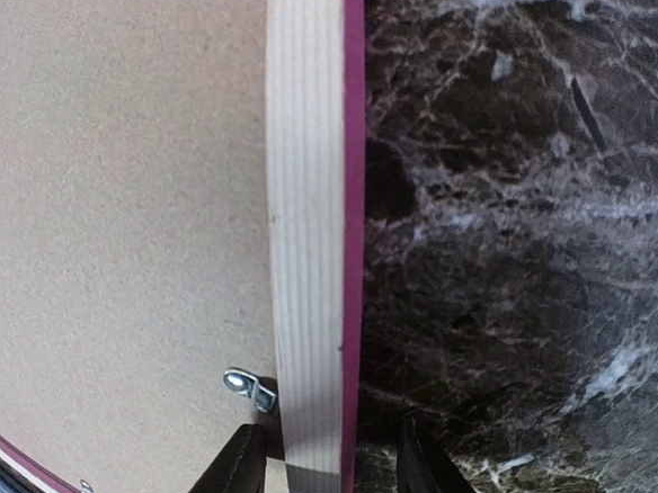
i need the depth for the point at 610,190 6.8cm
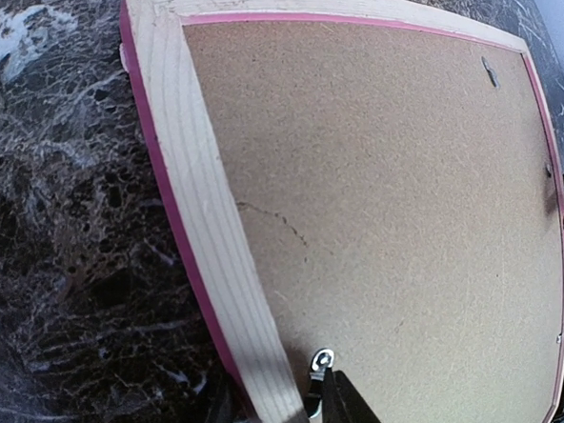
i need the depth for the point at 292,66 10.9cm
